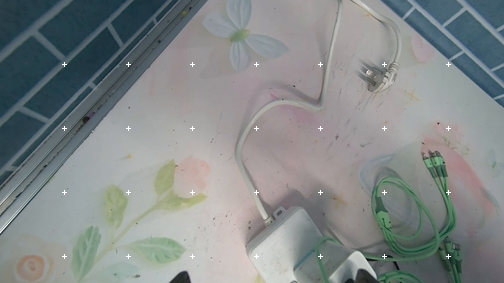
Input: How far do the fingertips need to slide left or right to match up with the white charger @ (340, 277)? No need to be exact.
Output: Compared with the fingertips, the white charger @ (340, 277) sits off to the side by 0.06 m right.
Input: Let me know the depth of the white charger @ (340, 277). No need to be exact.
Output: The white charger @ (340, 277) sits 0.16 m from the camera.
